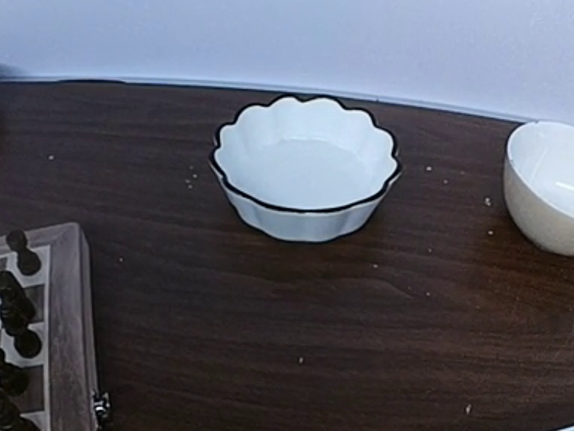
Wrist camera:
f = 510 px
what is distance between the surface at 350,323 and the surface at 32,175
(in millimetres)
approximately 304 mm
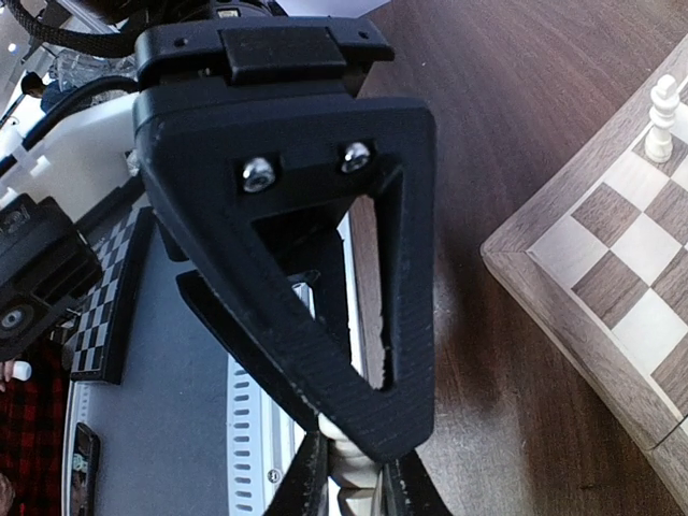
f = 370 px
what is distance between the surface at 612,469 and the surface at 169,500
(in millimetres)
approximately 352 mm
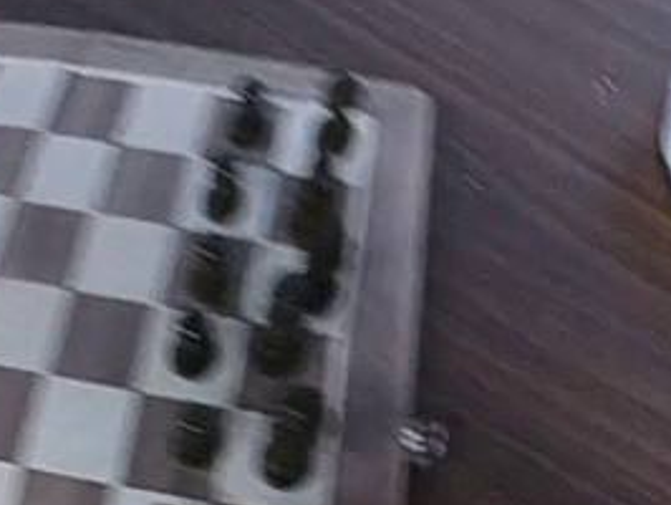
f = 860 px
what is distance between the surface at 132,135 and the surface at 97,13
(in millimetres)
approximately 98 mm
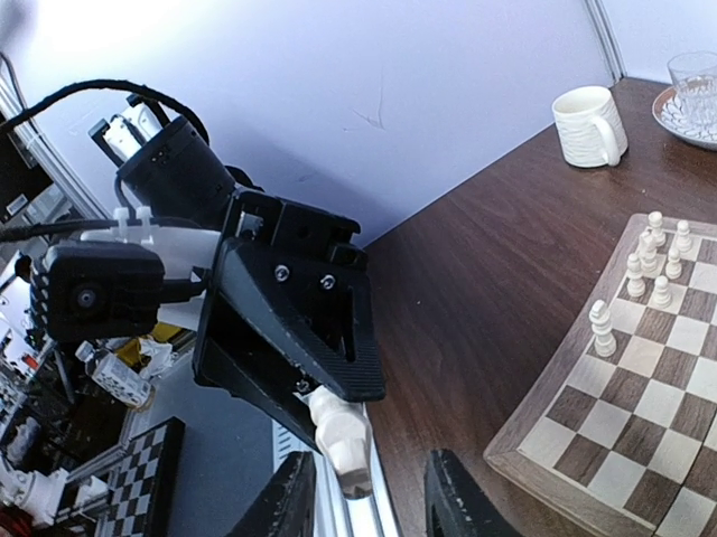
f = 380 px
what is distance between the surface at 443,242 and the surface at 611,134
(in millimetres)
approximately 274 mm
